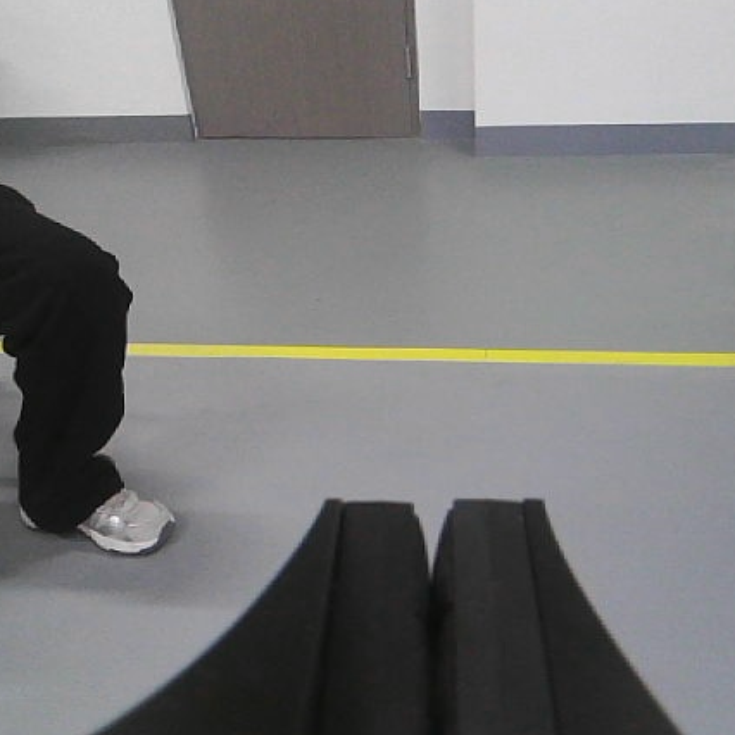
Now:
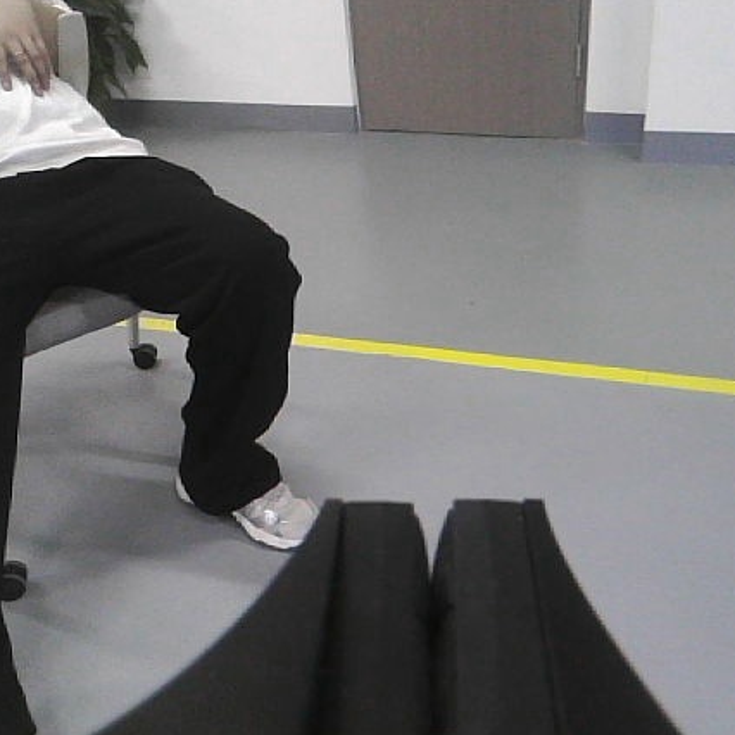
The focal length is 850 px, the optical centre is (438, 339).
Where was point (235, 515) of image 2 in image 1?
[81, 526]
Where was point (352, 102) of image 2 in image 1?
[187, 111]
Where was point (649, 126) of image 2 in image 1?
[480, 122]
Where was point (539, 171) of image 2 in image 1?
[379, 170]
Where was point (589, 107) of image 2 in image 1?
[422, 106]
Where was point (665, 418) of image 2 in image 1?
[504, 391]
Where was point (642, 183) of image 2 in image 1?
[477, 176]
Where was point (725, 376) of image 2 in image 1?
[557, 348]
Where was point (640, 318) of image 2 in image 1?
[479, 301]
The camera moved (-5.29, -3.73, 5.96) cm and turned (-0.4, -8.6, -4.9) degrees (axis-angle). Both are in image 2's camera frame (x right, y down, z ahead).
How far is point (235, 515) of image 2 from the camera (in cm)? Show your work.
Same point in image 1: (81, 526)
Lens distortion: small
Without the rotation = (81, 526) rotated by (0.4, 8.6, 4.9) degrees = (210, 486)
Shift in y = 486 - 515 = -29 px
Pixels from centre = 486 - 339 = 147 px
Depth = (focal length * move down - pixels from centre * move ahead) / shift = (850 * (-3.73) - 147 * 5.96) / (-29) = (-3170.5 - 876.12) / (-29) = -4046.62 / (-29) = 139.5 cm
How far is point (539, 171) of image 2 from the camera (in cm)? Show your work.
Same point in image 1: (379, 170)
Lens distortion: small
Without the rotation = (379, 170) rotated by (0.4, 8.6, 4.9) degrees = (522, 164)
Shift in x = 522 - 539 = -17 px
Pixels from centre = 522 - 438 = 84 px
Depth = (focal length * move right - pixels from centre * move ahead) / shift = (850 * (-5.29) - 84 * 5.96) / (-17) = (-4496.5 - 500.64) / (-17) = -4997.14 / (-17) = 293.9 cm
